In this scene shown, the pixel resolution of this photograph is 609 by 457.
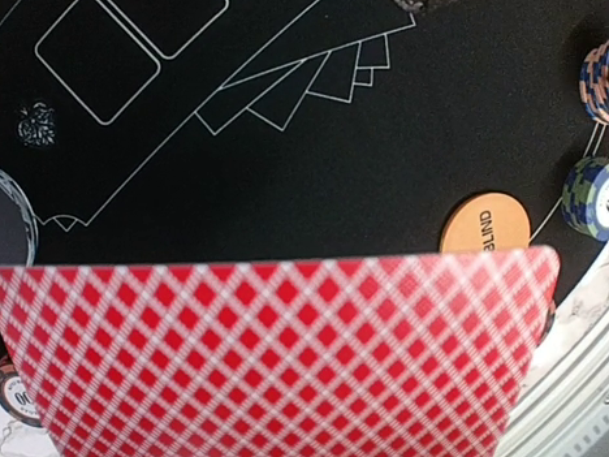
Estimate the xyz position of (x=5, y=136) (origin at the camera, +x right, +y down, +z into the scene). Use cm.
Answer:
(-12.2, -3.7, 14.8)

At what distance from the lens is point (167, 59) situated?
0.150 meters

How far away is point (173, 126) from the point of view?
0.159 m

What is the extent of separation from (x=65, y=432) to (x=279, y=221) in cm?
13.5

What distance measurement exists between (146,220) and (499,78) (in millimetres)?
161

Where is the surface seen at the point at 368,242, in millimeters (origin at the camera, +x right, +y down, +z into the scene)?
(27, 6, 185)

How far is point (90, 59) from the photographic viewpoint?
0.145 metres

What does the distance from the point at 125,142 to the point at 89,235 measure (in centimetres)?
4.2

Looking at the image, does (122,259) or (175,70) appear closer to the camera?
(175,70)

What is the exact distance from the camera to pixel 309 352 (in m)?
0.043

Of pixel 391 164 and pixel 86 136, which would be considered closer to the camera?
pixel 86 136

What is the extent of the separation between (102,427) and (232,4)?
14.8 centimetres

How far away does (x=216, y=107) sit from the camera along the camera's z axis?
0.159m

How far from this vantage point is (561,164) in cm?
18.9

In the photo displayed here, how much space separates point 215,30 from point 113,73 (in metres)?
0.042

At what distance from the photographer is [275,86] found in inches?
6.29

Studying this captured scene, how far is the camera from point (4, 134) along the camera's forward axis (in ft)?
0.485

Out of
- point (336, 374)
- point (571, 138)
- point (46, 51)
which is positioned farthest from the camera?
point (571, 138)

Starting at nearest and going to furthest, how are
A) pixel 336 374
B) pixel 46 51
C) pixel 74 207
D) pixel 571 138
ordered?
pixel 336 374 < pixel 46 51 < pixel 74 207 < pixel 571 138

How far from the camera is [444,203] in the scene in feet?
0.607

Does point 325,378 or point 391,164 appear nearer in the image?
point 325,378

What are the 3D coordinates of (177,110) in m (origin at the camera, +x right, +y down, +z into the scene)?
(-0.048, -0.045, 0.157)

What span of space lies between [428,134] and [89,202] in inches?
5.59
